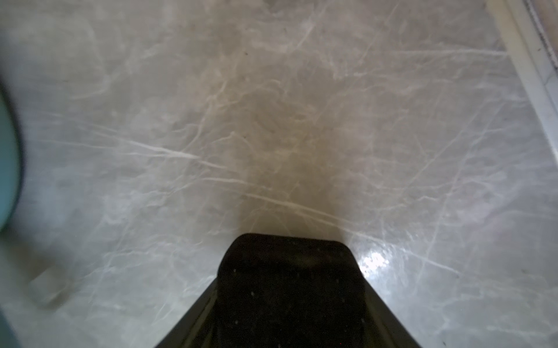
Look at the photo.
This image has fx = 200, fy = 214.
the depth at point <137, 182>?
(a) 71.5 cm (b) 20.4 cm (c) 10.9 cm (d) 38.2 cm
c
Tell me the distance from the camera to point <514, 315>.
(a) 46.5 cm (b) 22.1 cm (c) 98.1 cm (d) 10.5 cm
d
What's the camera depth reading for point <114, 337>?
(a) 4.0 cm (b) 2.3 cm (c) 7.1 cm (d) 12.7 cm
d
how far away is point <190, 114> from the camera in this shot
(a) 33.0 cm (b) 18.3 cm (c) 10.1 cm (d) 59.6 cm
c
Depth reading at point <64, 113>?
(a) 10.6 cm (b) 20.0 cm
a
Are the camera and point <179, 211> less than 20 cm apart?
(a) Yes (b) No
a
